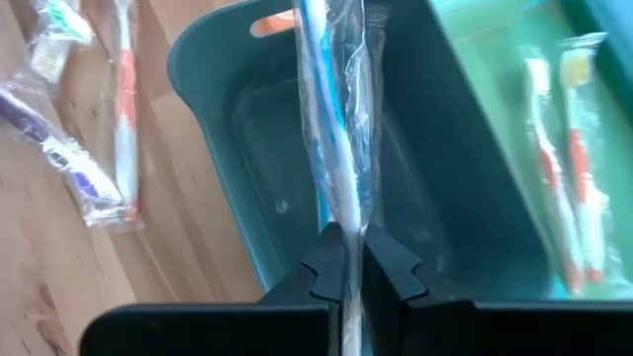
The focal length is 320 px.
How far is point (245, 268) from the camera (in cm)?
21.4
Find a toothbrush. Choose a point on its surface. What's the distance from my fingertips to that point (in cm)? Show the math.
Where the fingertips would meet: at (354, 231), depth: about 10.9 cm
Toothbrush: at (577, 58), depth: about 25.7 cm
Forward = object depth - fingertip depth = 25.7 - 10.9 = 14.8 cm
Right of the fingertips: about 19.5 cm
Down from the fingertips: about -11.4 cm
Straight-line distance = sqrt(forward^2 + right^2 + down^2) = sqrt(14.8^2 + 19.5^2 + (-11.4)^2) = 27.0 cm
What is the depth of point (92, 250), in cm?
20.4
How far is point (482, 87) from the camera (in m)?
0.256
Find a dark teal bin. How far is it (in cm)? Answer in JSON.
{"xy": [458, 218], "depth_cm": 21.5}
